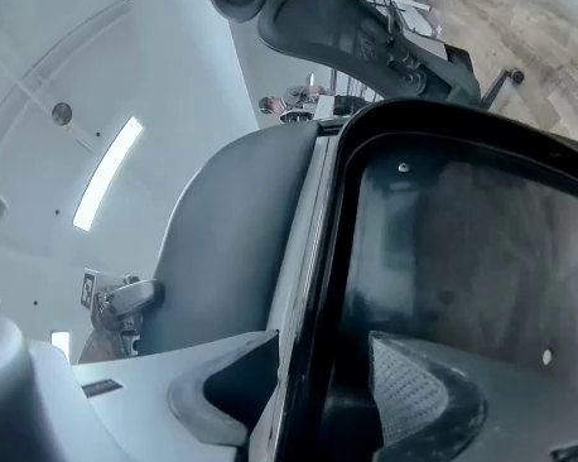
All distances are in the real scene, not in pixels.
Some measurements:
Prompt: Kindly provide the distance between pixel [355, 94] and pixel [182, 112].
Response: 264.2 cm

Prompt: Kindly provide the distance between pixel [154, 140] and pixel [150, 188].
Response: 75.1 cm

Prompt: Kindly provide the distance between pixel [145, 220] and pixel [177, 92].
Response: 206.3 cm

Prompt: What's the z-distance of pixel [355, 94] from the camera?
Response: 211.7 cm

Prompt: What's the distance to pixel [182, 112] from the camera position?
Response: 271.0 cm

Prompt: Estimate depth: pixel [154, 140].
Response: 259.5 cm

